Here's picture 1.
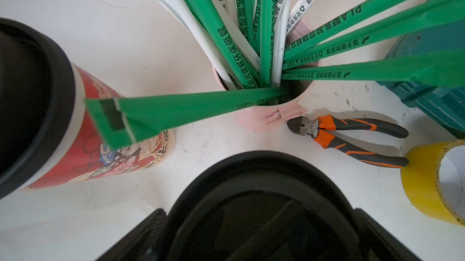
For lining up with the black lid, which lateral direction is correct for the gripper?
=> Left.
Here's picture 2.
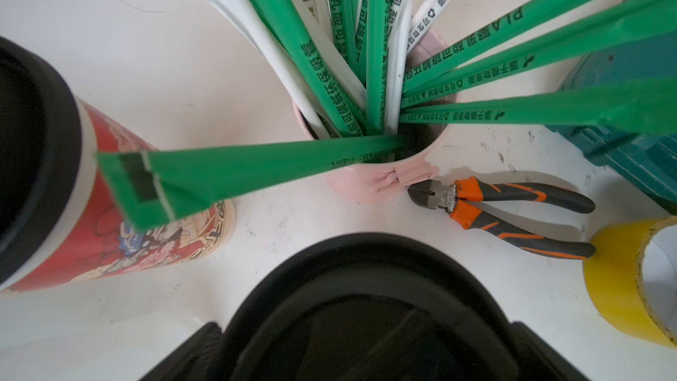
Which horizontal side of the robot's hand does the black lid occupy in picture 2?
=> Left.
